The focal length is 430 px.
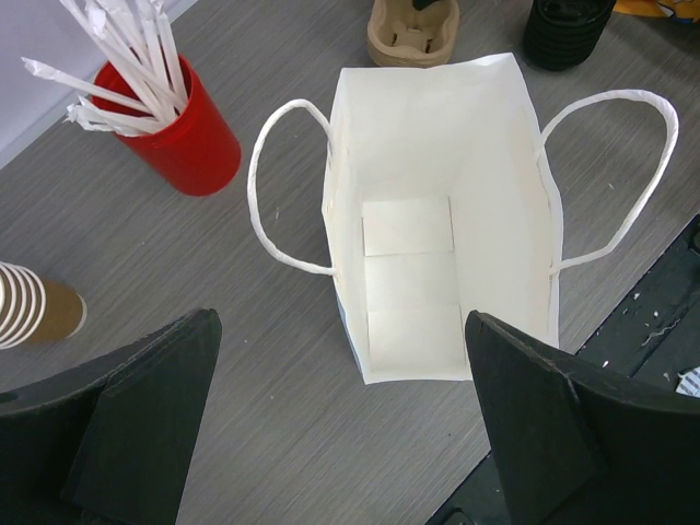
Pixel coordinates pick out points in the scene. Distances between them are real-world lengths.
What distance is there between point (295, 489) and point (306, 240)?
0.289 metres

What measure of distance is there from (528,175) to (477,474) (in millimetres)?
344

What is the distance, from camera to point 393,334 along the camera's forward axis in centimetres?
50.8

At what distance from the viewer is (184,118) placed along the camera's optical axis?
420mm

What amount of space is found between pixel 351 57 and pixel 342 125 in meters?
0.343

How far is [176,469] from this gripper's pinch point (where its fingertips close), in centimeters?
6.7

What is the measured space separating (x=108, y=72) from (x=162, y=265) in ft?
0.734

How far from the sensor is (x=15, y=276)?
1.382ft

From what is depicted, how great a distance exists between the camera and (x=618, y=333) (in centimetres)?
49.4

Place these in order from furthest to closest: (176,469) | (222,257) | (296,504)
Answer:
(222,257) → (296,504) → (176,469)

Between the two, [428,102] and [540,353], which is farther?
[428,102]

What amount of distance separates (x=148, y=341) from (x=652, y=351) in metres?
0.556

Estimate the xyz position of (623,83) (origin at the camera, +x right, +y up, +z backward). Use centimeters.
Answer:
(36.1, 23.9, -56.1)

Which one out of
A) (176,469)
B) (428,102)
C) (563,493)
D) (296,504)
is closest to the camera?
(563,493)

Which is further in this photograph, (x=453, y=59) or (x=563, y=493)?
(x=453, y=59)

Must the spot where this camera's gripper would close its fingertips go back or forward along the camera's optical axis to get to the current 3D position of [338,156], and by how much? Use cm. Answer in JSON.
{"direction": "forward", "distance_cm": 14.7}

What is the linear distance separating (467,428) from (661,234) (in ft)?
1.090

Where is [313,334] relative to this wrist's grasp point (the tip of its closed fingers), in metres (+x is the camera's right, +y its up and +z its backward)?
(-0.041, -0.064, -0.364)

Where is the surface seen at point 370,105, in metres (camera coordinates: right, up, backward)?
(0.014, 0.117, -0.316)

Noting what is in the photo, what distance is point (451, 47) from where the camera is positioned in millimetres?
519

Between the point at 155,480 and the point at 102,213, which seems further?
the point at 102,213

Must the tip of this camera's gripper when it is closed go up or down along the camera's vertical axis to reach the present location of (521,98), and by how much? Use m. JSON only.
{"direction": "up", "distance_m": 0.126}

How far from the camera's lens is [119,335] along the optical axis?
52.5cm

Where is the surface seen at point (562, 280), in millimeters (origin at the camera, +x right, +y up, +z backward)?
(254, -19, -513)

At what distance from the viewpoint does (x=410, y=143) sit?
14.85 inches

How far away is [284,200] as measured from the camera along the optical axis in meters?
0.551

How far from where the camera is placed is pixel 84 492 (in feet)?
0.240
